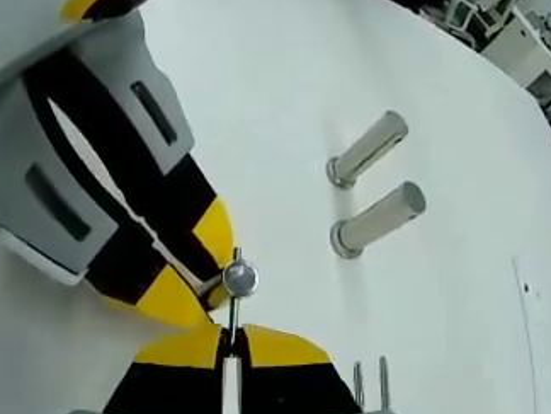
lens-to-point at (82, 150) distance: 175 mm
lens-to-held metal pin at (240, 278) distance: 123 mm
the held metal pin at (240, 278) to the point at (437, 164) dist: 284 mm
